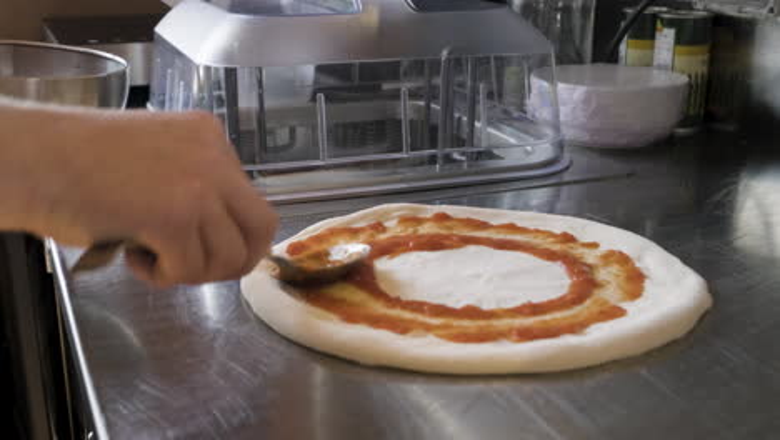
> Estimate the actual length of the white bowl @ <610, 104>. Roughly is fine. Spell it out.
Six inches.
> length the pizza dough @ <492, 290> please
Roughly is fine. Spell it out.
Twelve inches.
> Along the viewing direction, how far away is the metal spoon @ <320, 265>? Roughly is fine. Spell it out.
Thirty-five inches.
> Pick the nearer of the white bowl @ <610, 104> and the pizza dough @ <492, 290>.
The pizza dough.
